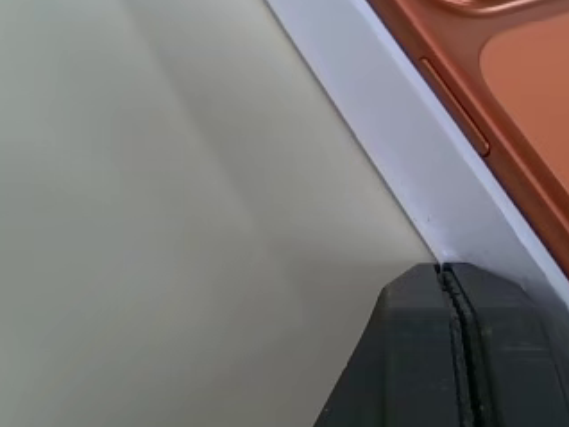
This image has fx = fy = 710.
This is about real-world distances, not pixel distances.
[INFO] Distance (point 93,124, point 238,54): 2.8 cm.
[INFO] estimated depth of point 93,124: 11.0 cm.
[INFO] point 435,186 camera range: 10.0 cm.
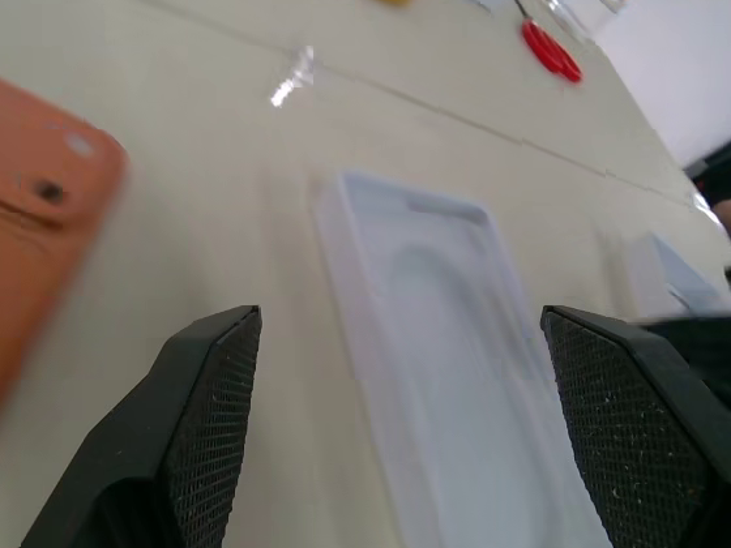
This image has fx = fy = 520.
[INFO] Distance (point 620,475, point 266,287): 13.5 cm.
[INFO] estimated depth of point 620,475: 7.5 cm.
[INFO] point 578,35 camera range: 73.0 cm.
